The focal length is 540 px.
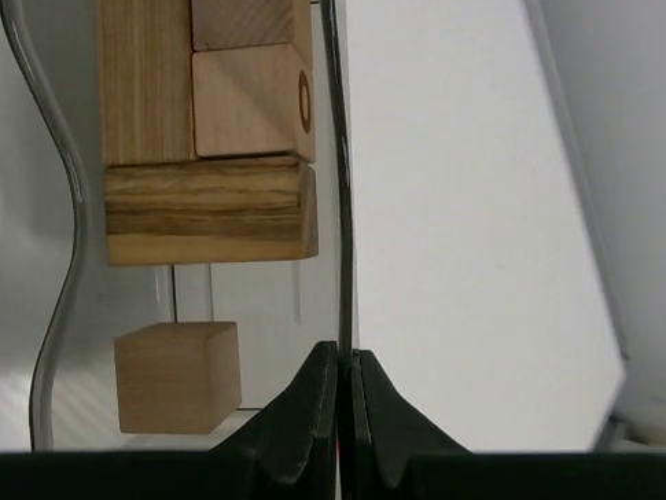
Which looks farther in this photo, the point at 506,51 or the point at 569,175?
the point at 569,175

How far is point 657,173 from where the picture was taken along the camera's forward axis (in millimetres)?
507

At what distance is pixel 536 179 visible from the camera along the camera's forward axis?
46.3 centimetres

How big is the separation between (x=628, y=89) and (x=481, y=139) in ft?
0.583

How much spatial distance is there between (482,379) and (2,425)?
0.332 metres

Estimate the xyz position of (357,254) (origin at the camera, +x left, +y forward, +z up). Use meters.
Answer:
(-0.015, 0.323, -0.003)

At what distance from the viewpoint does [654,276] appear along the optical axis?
0.581 meters

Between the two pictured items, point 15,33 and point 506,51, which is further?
point 506,51

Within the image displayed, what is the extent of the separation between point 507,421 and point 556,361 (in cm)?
9.5

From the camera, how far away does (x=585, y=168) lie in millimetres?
551

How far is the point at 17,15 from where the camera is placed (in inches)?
7.83

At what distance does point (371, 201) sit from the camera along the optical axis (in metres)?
0.329

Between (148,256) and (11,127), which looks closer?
(148,256)

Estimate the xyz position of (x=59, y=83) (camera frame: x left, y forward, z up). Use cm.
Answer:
(10.3, 20.8, 6.3)

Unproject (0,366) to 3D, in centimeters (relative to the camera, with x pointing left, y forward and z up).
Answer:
(12.3, 20.1, -4.3)

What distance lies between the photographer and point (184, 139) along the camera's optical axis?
14.1 centimetres

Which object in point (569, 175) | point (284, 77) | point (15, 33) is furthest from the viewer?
point (569, 175)

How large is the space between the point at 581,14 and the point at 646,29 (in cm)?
5.4

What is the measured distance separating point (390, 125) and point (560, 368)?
1.068 feet

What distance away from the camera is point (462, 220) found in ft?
1.291

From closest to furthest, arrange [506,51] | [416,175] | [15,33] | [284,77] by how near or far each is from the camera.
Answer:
[284,77]
[15,33]
[416,175]
[506,51]

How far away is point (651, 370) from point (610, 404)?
100 mm

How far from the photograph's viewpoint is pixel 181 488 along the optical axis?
0.104 ft
